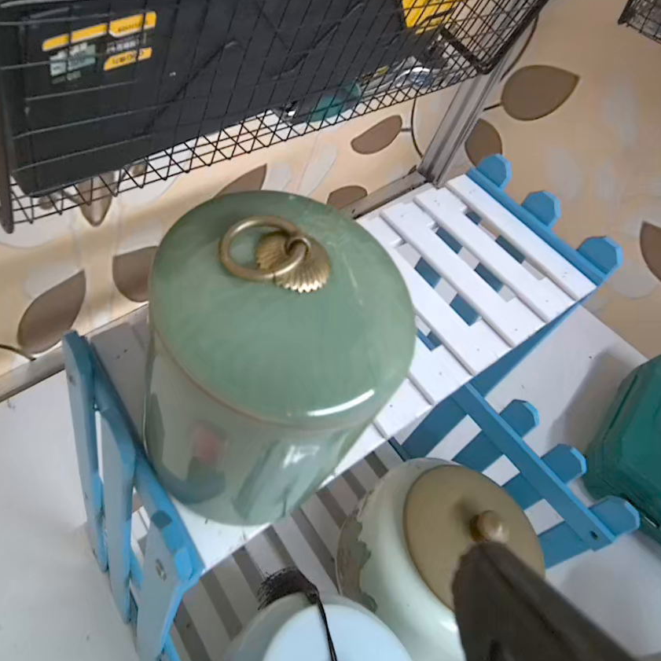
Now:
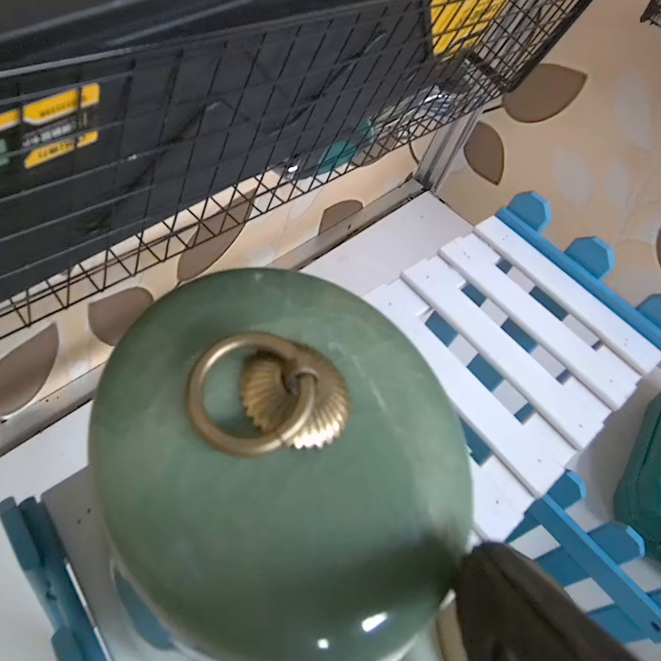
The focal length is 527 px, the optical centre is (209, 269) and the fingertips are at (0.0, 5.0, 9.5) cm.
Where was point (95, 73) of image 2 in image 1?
[155, 3]
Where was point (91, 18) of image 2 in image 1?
out of view
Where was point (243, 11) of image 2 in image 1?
out of view
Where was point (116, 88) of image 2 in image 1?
[167, 17]
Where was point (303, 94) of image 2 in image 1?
[298, 45]
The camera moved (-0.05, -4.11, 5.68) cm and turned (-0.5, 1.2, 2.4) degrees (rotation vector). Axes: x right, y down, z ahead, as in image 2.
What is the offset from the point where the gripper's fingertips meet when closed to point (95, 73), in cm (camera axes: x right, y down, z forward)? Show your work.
In image 1: (155, 3)
Lens distortion: small, but non-square pixels can throw off triangulation
Depth by eye ~ 10.7 cm
Right of the camera ~ -2.3 cm
Down from the camera ~ -3.7 cm
Offset = (right, down, depth) - fingertips = (-2.3, -3.7, 10.7) - (0.0, 5.0, 9.5) = (-2.3, -8.7, 1.2) cm
Between the fingers? no
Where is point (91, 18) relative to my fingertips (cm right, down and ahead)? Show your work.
In image 1: out of view, so can't triangulate
Depth by eye ~ 9.9 cm
Right of the camera ~ -2.2 cm
Down from the camera ~ -4.4 cm
Offset = (right, down, depth) - fingertips = (-2.2, -4.4, 9.9) - (0.0, 5.0, 9.5) = (-2.2, -9.4, 0.4) cm
Between the fingers? no
